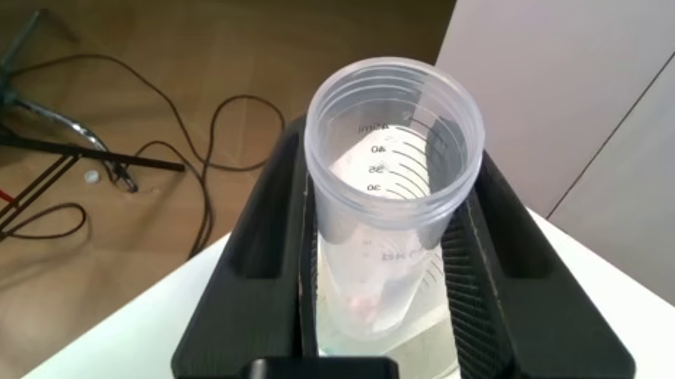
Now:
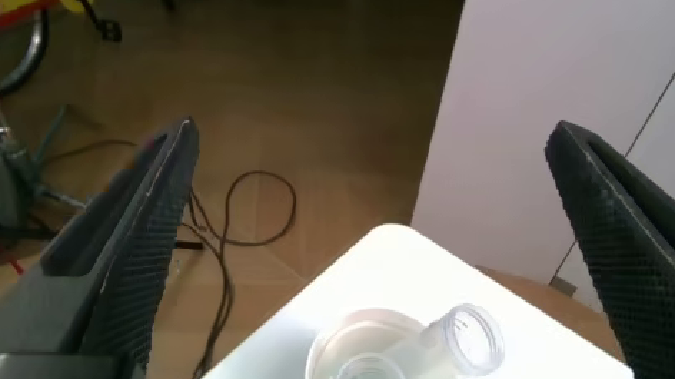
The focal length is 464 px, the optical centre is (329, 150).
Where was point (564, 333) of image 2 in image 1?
[595, 263]
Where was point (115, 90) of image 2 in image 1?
[96, 1]
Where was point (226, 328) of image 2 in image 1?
hidden
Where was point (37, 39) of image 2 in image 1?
out of view
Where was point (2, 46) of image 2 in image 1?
out of view
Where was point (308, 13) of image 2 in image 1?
out of view
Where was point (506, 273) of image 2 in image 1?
hidden
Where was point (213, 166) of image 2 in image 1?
[199, 87]
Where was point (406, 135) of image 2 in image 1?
hidden
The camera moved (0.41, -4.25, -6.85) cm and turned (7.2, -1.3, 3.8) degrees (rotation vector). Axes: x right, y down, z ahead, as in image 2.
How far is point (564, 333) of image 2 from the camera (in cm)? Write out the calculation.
Same point in image 1: (595, 263)
Lens distortion: small
Corrected for the turn = (595, 263) rotated by (-7.2, 1.3, -3.8) degrees = (629, 310)
Parallax in x = 629 − 564 = 65 px
Pixels from centre = 629 − 329 = 300 px
Depth = (focal length × move right − pixels from centre × move ahead) / parallax = (464 × 0.41 − 300 × (-6.85)) / 65 = (190.24 − (-2055)) / 65 = 2245.24 / 65 = 34.5 cm
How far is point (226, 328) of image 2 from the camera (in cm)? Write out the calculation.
Same point in image 1: hidden, so can't triangulate
Estimated depth ≈ 115.2 cm
